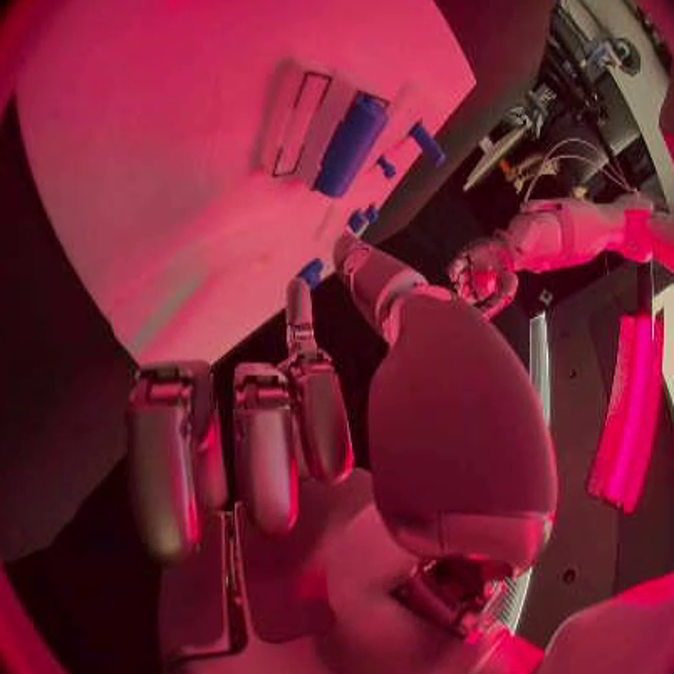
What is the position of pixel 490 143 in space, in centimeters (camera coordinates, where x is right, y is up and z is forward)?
(96.6, 100.5, 103.6)

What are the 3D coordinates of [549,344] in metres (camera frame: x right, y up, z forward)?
(2.187, -0.059, 1.700)

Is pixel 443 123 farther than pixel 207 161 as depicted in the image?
Yes

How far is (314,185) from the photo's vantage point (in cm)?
14.8

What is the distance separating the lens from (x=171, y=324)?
16.6 centimetres

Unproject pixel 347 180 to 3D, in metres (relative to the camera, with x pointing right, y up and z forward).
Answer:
(0.007, 0.090, 0.147)

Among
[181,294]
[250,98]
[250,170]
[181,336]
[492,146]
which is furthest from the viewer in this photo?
[492,146]

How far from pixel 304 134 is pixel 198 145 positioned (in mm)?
59

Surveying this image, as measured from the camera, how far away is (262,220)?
0.169m

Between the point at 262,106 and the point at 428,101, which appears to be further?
the point at 428,101

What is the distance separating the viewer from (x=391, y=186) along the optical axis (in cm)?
32.5

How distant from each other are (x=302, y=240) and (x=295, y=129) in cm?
15.3

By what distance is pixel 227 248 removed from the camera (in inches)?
6.33

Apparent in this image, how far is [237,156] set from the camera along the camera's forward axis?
0.105 meters

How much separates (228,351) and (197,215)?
25.1 centimetres

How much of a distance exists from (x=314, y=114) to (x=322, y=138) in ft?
0.059

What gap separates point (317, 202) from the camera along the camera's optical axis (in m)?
0.209

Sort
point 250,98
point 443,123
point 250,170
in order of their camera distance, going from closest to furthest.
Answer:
point 250,98
point 250,170
point 443,123

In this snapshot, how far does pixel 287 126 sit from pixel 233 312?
19.7 centimetres

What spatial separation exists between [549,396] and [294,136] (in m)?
2.399

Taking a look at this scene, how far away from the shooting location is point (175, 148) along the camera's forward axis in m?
0.073

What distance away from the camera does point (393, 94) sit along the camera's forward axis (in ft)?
0.452

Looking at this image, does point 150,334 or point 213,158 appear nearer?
point 213,158
